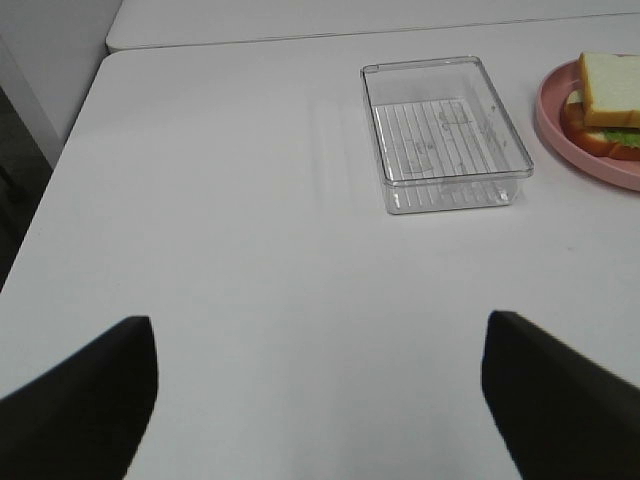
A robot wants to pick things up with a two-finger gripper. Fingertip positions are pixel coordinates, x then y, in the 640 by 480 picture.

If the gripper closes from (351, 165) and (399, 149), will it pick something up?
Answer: Yes

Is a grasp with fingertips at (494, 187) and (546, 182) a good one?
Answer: No

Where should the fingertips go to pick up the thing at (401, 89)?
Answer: [[351, 141], [395, 146]]

